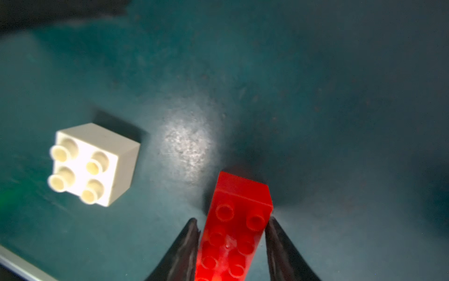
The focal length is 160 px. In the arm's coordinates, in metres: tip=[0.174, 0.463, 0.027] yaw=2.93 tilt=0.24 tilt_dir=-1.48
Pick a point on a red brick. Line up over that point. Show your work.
Red brick: pixel (240, 194)
Going straight down, the gripper lands at: (228, 228)
Error right in the picture: about 0.006 m
Error up in the picture: about 0.027 m
Picture right, in the arm's axes = (cos(yaw), sin(yaw)) = (cos(2.93), sin(2.93)) = (-0.978, 0.210)
Picture up, in the arm's axes = (-sin(yaw), cos(yaw)) = (-0.210, -0.978)
Move = error right * picture right + error up * picture up = 0.006 * (-0.978, 0.210) + 0.027 * (-0.210, -0.978) = (-0.012, -0.025) m
Goal = tip + move = (0.174, 0.463) + (-0.012, -0.025) = (0.162, 0.438) m
Length of the move = sqrt((-0.012)^2 + (-0.025)^2) = 0.028 m
Lined up to begin with (within 0.02 m)? 0.028 >= 0.02, so no
